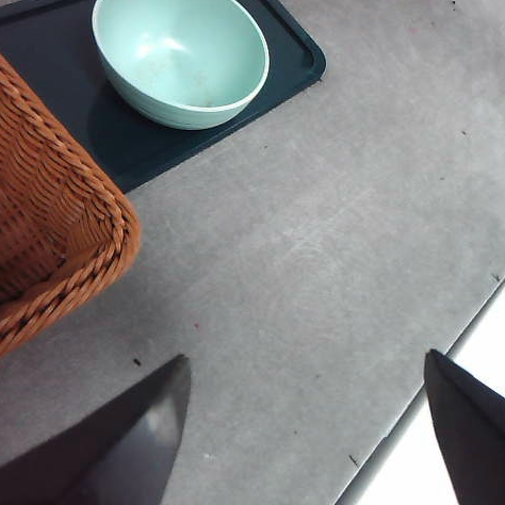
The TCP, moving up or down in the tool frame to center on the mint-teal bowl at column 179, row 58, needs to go 79 millimetres up.
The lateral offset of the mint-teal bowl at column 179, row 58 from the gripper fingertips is 106 millimetres left.
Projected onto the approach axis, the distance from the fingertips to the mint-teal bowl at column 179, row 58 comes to 318 millimetres.
